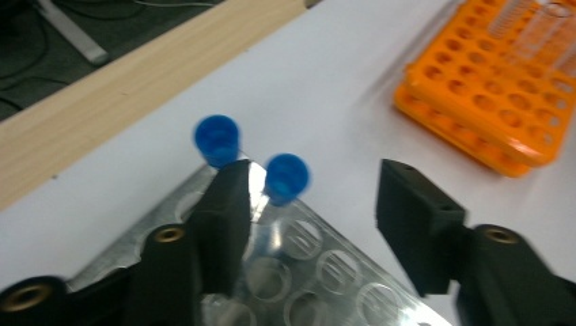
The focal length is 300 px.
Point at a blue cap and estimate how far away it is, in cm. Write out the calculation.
Location: (216, 133)
Edges: (194, 141), (238, 141)
Span in pixels = 238 - 194 = 44 px
Actual span ~ 1.5 cm
Depth = focal length * actual span / span in pixels = 300 * 1.5 / 44 = 10.2 cm
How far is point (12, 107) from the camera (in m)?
1.02
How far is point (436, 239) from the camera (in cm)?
7.2
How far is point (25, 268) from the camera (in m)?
0.19
